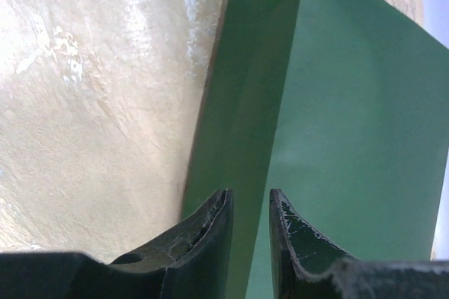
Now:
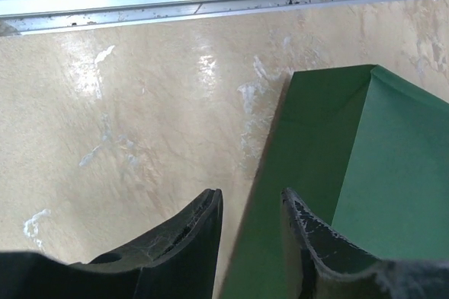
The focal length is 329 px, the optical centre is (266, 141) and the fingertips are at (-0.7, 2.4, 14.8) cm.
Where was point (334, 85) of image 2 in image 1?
out of view
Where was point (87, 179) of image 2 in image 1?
[28, 87]
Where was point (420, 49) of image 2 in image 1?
out of view
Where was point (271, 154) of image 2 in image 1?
[217, 63]
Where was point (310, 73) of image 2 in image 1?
out of view
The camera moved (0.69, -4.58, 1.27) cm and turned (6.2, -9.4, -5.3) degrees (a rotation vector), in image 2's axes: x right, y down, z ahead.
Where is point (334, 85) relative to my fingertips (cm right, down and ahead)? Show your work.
In image 1: out of view, so can't triangulate
Depth ≈ 20.8 cm
Right of the camera = (x - centre x) × depth / focal length = (334 - 266) × 20.8 / 329 = 4.3 cm
Down from the camera = (y - centre y) × depth / focal length = (85 - 141) × 20.8 / 329 = -3.5 cm
From the fingertips = (right, down, depth) - fingertips = (4.3, -3.5, 20.8) - (-0.7, 2.4, 14.8) = (5.0, -5.9, 6.0) cm
Between the fingers? no
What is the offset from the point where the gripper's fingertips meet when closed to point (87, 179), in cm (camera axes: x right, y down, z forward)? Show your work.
In image 1: (28, 87)
Lens distortion: small
Corrected for the turn = (28, 87) rotated by (-6.2, 9.4, 5.3) degrees = (108, 109)
Shift in y = 109 - 179 = -70 px
Pixels from centre = 109 - 141 = -32 px
Depth = (focal length × move down - pixels from centre × move ahead) / shift = (329 × (-4.58) - (-32) × 1.27) / (-70) = (-1506.82 - (-40.64)) / (-70) = -1466.18 / (-70) = 20.9 cm
Right of the camera ≈ -11.5 cm
Down from the camera ≈ 2.5 cm
From the fingertips = (right, down, depth) - fingertips = (-11.5, 2.5, 20.9) - (-0.7, 2.4, 14.8) = (-10.8, 0.1, 6.1) cm
Between the fingers? no
